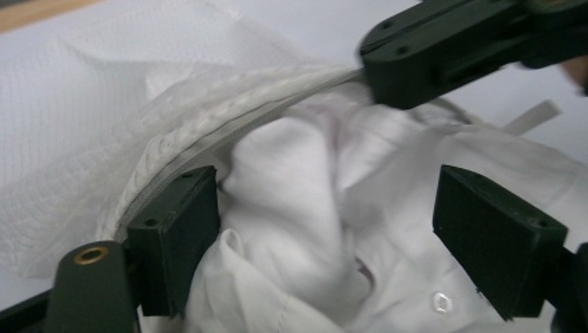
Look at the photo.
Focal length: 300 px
The point at (x=100, y=150) sits 197 mm from the camera.
When the point at (x=375, y=97) and the point at (x=78, y=264) are compared by camera distance, the farther is the point at (x=375, y=97).
Seen from the camera, the point at (x=569, y=95) lies at a depth of 275 mm.
The point at (x=39, y=255) is at a depth of 167 mm.
The segment joining the point at (x=39, y=255) and the point at (x=569, y=95) has a length of 426 mm.
